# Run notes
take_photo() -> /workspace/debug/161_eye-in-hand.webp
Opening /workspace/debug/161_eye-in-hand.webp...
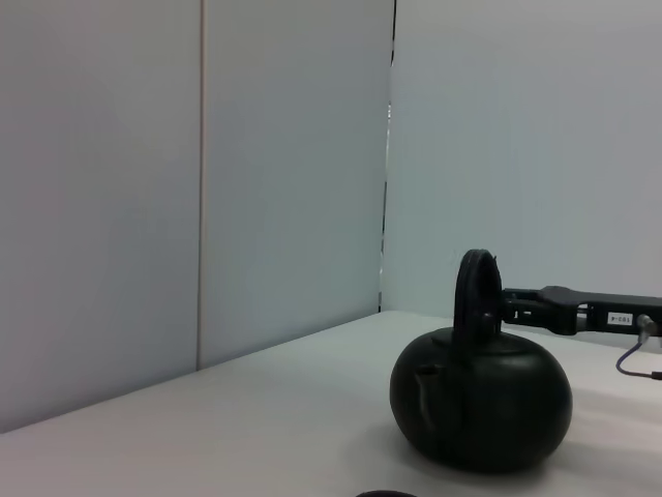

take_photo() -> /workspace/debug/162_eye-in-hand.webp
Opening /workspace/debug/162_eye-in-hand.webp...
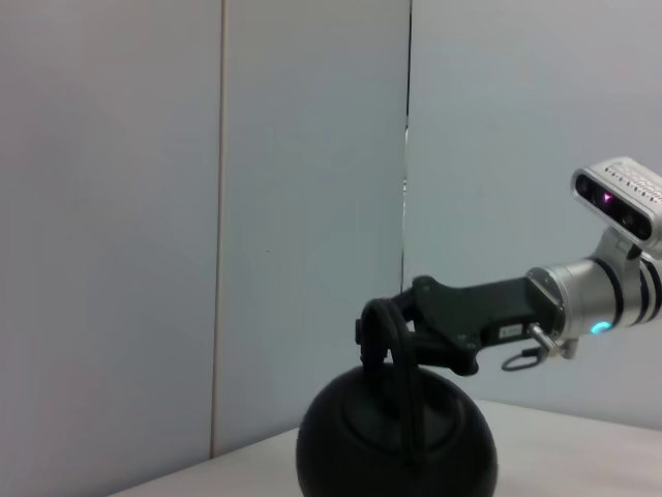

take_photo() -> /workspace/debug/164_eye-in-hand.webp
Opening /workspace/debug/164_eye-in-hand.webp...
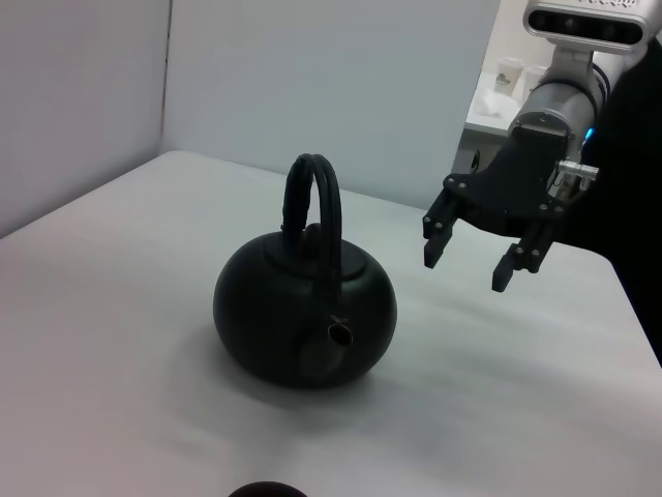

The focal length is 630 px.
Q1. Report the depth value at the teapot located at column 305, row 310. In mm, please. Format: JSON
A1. {"estimate_mm": 405}

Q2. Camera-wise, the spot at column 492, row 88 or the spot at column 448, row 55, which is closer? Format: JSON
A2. {"estimate": "spot at column 448, row 55"}

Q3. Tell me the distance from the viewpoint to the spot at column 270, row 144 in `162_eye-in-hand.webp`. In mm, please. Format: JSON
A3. {"estimate_mm": 697}

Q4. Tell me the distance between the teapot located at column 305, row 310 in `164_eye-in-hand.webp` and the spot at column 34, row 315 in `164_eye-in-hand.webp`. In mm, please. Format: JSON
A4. {"estimate_mm": 216}

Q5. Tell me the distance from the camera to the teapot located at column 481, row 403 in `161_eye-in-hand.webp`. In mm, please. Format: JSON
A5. {"estimate_mm": 433}

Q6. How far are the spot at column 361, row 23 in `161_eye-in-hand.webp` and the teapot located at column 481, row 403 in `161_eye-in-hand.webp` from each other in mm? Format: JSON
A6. {"estimate_mm": 599}

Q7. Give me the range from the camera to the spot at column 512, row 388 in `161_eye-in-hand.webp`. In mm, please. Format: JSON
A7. {"estimate_mm": 438}

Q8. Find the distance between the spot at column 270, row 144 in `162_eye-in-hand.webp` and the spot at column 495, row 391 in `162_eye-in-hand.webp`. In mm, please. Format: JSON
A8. {"estimate_mm": 481}

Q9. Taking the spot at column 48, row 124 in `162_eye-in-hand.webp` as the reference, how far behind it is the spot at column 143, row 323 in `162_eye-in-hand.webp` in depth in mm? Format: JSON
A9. {"estimate_mm": 83}

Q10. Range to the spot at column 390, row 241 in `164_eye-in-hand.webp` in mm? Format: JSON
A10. {"estimate_mm": 723}

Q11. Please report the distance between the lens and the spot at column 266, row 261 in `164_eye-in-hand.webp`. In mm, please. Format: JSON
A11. {"estimate_mm": 437}

